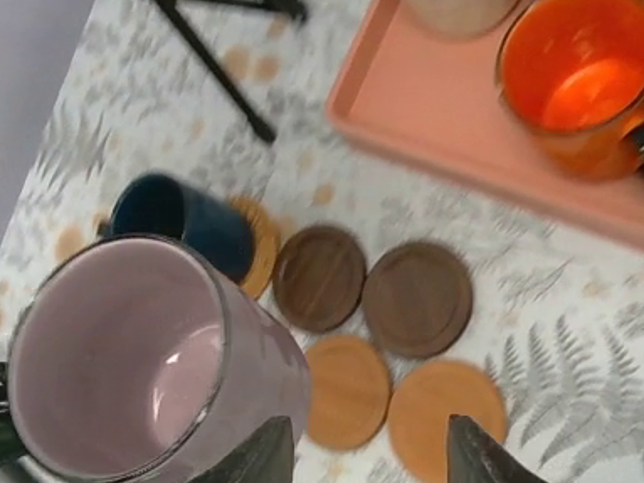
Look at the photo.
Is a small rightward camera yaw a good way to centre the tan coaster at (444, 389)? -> yes
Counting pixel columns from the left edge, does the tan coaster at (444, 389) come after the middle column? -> yes
